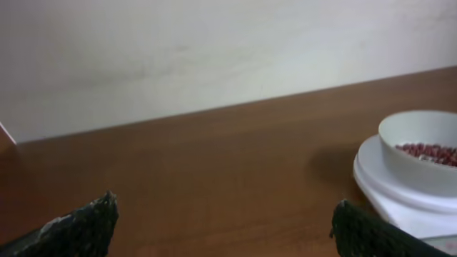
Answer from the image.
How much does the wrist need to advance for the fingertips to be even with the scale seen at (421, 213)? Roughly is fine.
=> Approx. 11 cm.
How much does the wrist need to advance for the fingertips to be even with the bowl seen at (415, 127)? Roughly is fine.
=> Approx. 21 cm.
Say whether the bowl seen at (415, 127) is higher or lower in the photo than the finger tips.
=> Higher.
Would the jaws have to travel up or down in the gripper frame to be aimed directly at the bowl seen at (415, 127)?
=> Down.
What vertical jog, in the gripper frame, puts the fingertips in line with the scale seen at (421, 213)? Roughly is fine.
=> Down by 12 cm.
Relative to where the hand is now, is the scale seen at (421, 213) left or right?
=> Right.
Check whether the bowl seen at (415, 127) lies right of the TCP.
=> Yes.
